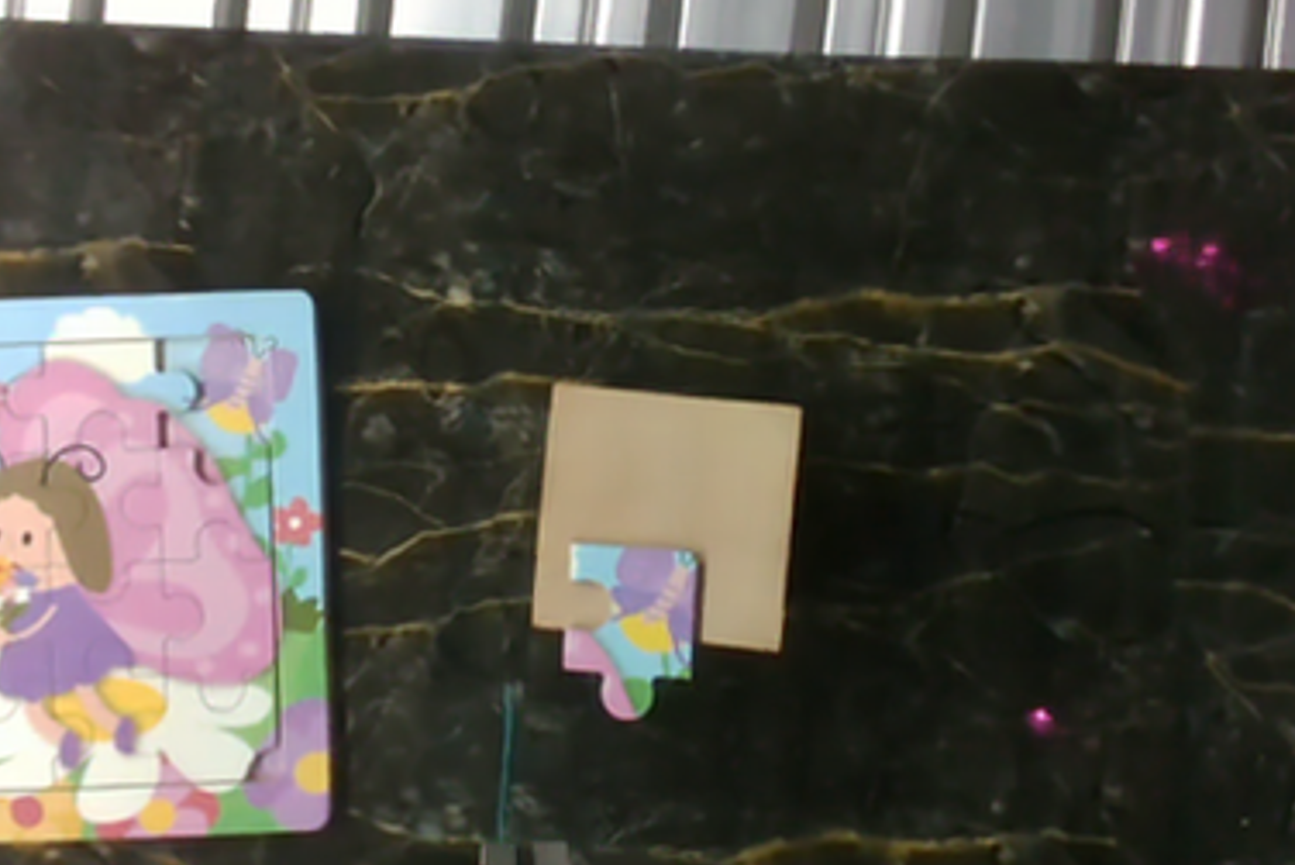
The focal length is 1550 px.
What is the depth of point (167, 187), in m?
0.43
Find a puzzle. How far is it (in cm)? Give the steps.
Pixel: (56, 659)
Opposite edges: (47, 300), (63, 837)
Span in pixels = √((63 - 47)² + (837 - 300)²) = 537 px
Actual span ≈ 14.5 cm
Depth = focal length × actual span / span in pixels = 1550 × 14.5 / 537 = 41.9 cm
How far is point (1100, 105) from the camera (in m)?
0.42
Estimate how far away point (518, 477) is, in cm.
42.0
